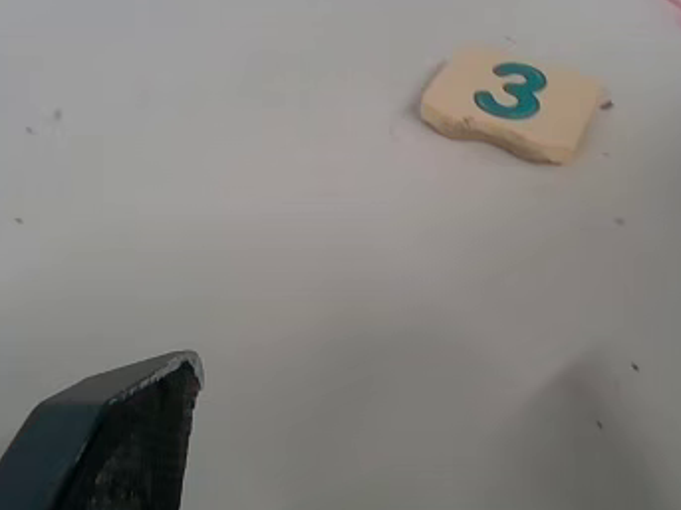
how much farther is point (x=324, y=127) compared to point (x=378, y=268)
Answer in centimetres. Return JSON.
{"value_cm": 2.5}
How far off is point (x=451, y=209) from whoever took this picture (centimetres)? Return JSON.
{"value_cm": 15.2}
What distance is point (x=344, y=374) from the camera at (centimetres)? Return JSON.
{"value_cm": 12.5}
Work out how far point (x=124, y=471) is from the camera's viewpoint. Answer in centimetres. Return JSON.
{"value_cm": 7.6}
how far away is point (x=350, y=378) from the camera in this shot
Answer in centimetres. Return JSON.
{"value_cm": 12.5}
Any idea how far point (x=413, y=362) is from point (x=378, y=268) (centimetres)? Return JSON.
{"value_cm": 2.1}
What depth does the camera see point (x=413, y=362) at (centimetres)? Return JSON.
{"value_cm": 12.7}
